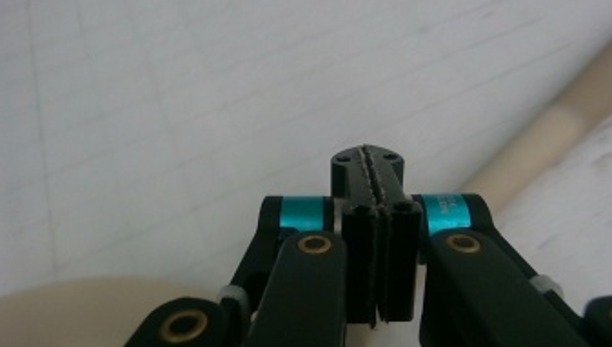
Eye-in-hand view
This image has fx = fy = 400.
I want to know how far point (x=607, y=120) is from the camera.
approx. 140 mm
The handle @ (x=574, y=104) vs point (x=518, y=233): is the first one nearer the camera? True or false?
false
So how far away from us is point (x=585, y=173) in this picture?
approx. 130 mm
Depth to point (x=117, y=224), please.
approx. 138 mm
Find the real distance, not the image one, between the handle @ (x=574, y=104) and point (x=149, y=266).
approx. 162 mm
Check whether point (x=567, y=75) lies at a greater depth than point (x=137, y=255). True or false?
true
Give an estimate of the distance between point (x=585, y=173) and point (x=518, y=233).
approx. 35 mm
